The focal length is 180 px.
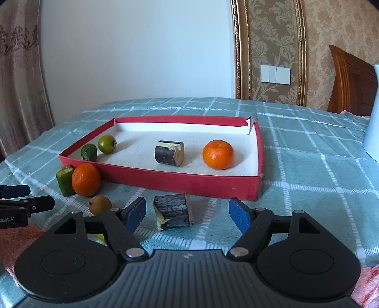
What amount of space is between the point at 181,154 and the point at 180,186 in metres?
0.066

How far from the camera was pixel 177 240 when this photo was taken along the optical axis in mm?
152

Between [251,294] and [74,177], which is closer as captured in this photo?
[251,294]

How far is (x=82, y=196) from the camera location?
19.9 centimetres

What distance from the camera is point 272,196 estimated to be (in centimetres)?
18.9

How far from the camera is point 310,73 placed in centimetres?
74.9

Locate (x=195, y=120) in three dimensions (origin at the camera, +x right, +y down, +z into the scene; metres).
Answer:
(0.015, -0.075, 0.350)

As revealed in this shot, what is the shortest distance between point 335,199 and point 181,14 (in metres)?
0.971

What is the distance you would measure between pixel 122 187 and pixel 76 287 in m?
0.199

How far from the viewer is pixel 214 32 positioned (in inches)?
28.88

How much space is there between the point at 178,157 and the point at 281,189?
0.145 m

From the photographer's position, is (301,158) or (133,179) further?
(301,158)

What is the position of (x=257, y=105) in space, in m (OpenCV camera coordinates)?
(0.231, -0.177, 0.543)

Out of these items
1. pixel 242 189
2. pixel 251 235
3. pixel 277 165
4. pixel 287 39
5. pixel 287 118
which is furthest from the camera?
pixel 287 39

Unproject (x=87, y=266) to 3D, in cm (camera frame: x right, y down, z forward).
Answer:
(-3.3, 3.6, 4.3)

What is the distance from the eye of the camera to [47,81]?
0.847m

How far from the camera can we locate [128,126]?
0.393 meters

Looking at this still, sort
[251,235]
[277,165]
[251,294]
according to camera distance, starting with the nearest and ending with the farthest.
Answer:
[251,294] → [251,235] → [277,165]

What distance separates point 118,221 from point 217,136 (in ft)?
0.918

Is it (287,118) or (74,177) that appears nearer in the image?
(74,177)

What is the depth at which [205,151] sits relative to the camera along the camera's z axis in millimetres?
241

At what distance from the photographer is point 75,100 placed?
934 mm

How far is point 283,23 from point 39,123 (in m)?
1.578
